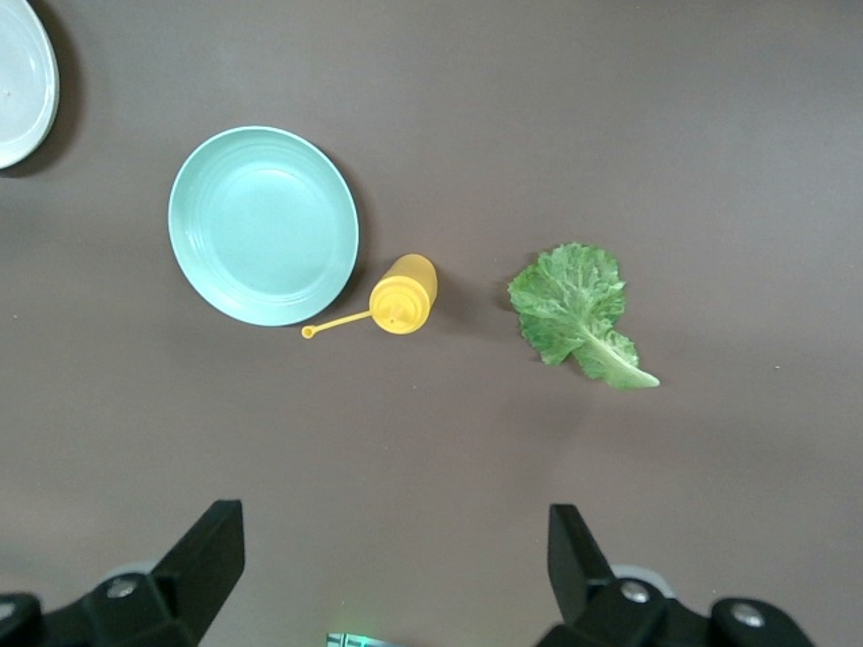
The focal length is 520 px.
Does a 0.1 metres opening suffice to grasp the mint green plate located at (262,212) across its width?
No

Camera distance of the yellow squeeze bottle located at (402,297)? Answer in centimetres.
The yellow squeeze bottle located at (402,297) sits about 40.4 centimetres away.

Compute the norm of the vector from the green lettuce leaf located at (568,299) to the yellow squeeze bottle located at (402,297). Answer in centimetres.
Around 19.6 centimetres, point to point.

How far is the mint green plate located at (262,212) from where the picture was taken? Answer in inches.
Its depth is about 21.2 inches.

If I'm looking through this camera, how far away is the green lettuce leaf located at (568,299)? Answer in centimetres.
52.0 centimetres.

